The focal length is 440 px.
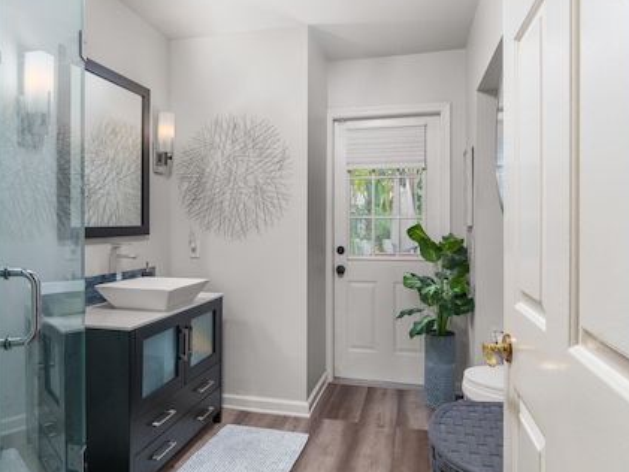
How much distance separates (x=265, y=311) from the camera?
2900mm

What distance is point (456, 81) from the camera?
3.17 metres

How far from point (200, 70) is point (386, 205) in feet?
5.42

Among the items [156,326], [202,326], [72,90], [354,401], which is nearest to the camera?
[72,90]

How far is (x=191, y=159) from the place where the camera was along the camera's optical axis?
9.72 ft

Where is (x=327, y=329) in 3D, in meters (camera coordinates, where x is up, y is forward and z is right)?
(-0.72, 3.38, 0.10)

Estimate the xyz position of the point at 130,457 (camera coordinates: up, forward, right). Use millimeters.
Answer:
(-936, 1840, -777)

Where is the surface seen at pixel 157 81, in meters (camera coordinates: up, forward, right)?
(1.03, 2.87, -1.05)

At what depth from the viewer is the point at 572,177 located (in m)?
0.62

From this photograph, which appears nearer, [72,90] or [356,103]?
[72,90]

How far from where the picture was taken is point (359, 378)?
11.2 ft

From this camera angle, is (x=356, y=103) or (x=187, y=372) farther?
(x=356, y=103)

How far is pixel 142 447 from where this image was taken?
192 centimetres

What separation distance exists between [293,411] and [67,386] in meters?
1.60

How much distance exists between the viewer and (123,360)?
1.85 m

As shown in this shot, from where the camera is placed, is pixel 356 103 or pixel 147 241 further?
pixel 356 103

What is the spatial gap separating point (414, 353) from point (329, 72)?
7.39 feet

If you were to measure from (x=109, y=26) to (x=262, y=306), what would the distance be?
1.90m

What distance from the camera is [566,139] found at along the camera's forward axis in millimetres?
640

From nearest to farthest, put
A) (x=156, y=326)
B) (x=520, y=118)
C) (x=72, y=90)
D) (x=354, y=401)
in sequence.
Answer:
(x=520, y=118), (x=72, y=90), (x=156, y=326), (x=354, y=401)

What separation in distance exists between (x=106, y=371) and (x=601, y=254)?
6.28ft

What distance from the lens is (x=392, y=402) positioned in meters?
3.04

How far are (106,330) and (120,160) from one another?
3.41 feet
